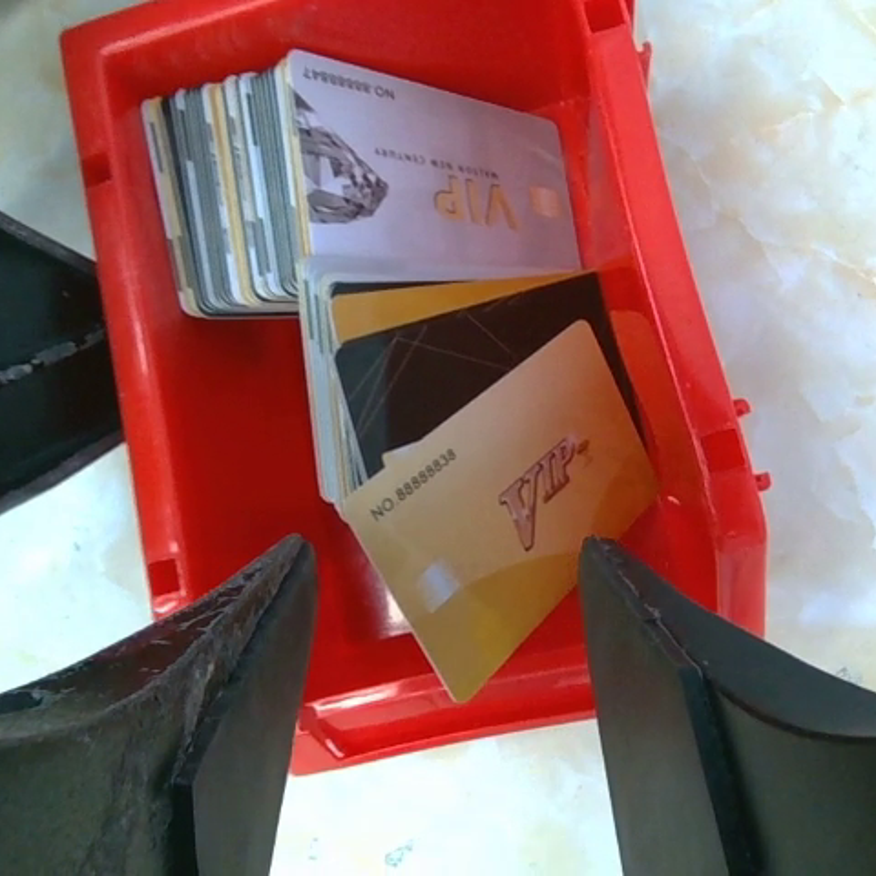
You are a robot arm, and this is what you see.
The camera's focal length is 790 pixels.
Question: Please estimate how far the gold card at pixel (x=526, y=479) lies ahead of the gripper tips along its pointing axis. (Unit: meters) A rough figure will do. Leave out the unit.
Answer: 0.03

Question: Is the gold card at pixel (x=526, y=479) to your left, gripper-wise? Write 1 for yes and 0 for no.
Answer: 0

